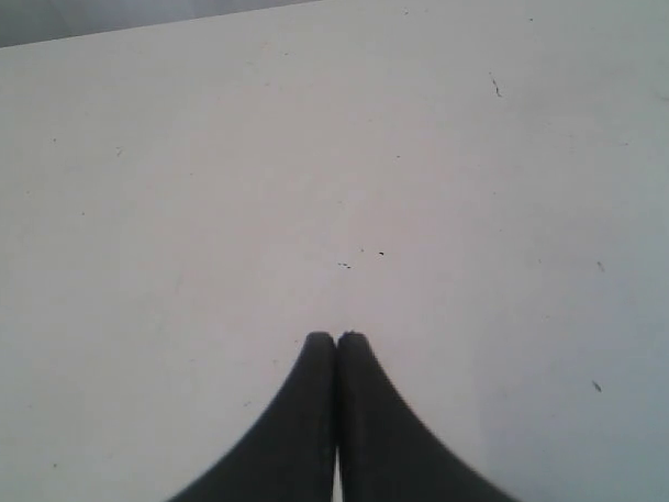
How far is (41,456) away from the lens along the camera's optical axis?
262 mm

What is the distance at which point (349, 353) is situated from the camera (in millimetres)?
107

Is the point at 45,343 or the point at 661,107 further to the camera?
the point at 661,107

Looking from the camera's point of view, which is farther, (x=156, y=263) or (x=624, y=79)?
(x=624, y=79)

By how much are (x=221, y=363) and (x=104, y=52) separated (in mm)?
444

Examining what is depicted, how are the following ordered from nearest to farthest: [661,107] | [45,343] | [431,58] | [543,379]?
1. [543,379]
2. [45,343]
3. [661,107]
4. [431,58]

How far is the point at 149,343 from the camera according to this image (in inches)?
11.72

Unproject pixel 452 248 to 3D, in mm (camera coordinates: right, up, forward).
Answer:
(68, 1, 314)

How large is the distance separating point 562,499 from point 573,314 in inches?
3.57

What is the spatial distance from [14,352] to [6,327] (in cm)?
2.2

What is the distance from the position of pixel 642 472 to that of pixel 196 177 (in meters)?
0.322

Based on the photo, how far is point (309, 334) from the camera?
11.06 inches

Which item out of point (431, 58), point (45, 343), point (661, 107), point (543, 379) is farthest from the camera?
point (431, 58)

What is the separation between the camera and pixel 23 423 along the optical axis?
275 millimetres

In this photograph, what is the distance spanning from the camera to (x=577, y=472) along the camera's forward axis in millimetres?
223

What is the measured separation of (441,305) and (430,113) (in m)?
0.190

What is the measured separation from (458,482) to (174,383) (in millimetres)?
234

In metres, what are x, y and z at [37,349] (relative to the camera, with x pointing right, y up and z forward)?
(-0.166, -0.055, 0.307)

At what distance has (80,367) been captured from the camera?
29.4 centimetres

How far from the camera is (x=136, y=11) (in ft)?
2.093

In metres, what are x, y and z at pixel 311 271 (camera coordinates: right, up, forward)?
(-0.014, -0.012, 0.317)

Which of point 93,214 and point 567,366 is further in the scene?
point 93,214

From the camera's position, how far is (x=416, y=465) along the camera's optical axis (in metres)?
0.071
